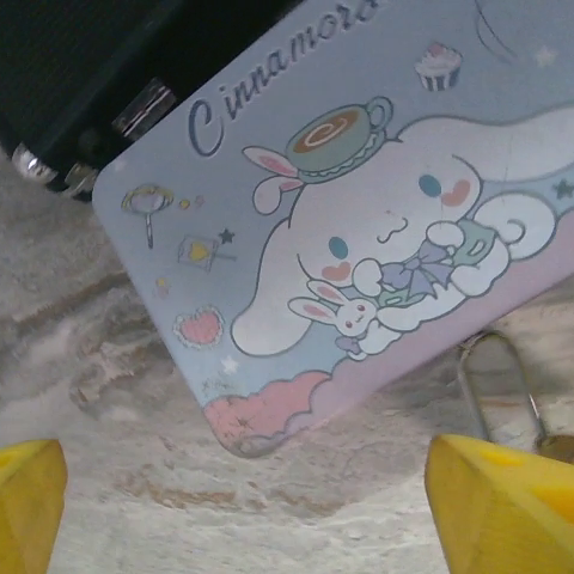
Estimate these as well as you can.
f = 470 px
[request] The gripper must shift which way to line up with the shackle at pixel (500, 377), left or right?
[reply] right
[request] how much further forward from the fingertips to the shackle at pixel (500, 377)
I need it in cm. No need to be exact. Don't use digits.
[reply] ten centimetres
